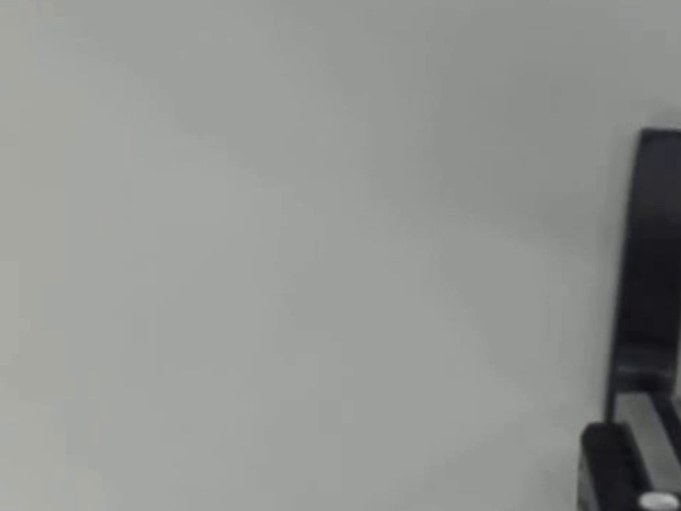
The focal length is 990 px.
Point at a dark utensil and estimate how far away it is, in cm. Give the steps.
Position in the image: (657, 243)
Edge pixels: (641, 389), (670, 128)
Size in the image = √((670 − 641)² + (389 − 128)²) = 263 px
Real size ≈ 4.4 cm
Depth = focal length × real size / size in the image = 990 × 4.4 / 263 = 16.6 cm
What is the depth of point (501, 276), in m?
0.171
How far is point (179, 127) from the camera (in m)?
0.169
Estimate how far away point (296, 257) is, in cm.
17.3
